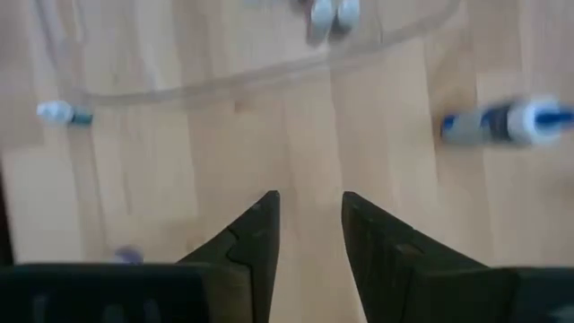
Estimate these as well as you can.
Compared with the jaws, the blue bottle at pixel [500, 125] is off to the right.
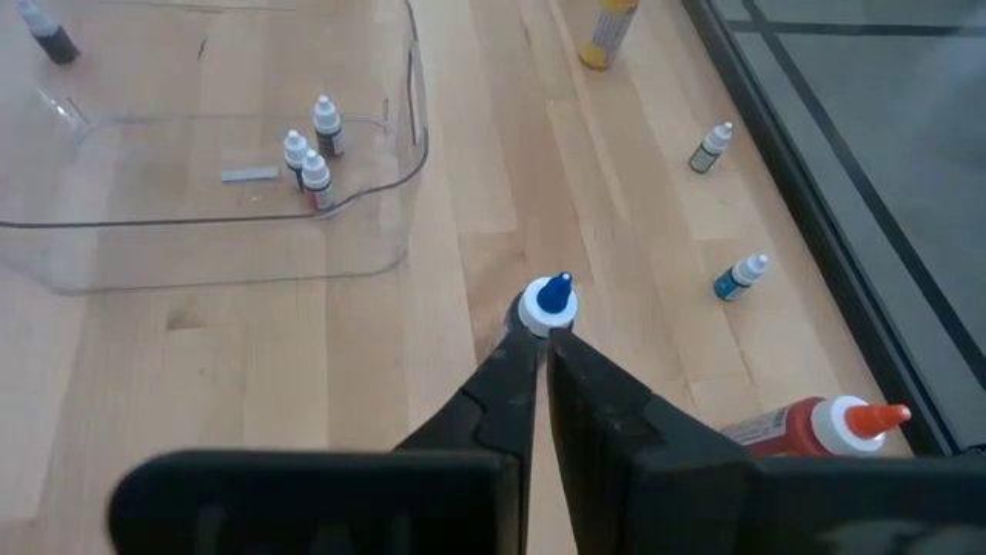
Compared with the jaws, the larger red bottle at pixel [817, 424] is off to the right.
